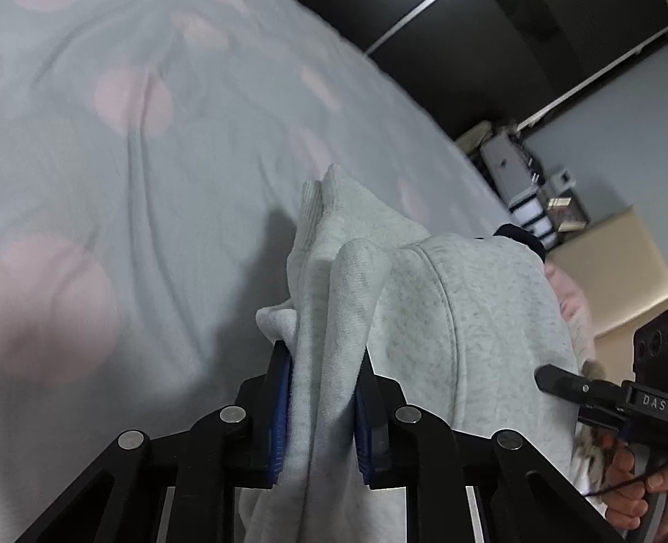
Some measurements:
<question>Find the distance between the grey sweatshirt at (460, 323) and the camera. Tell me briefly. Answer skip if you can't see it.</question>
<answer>Close to 14.3 cm.</answer>
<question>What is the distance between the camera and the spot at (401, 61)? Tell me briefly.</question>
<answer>Estimated at 145.6 cm.</answer>
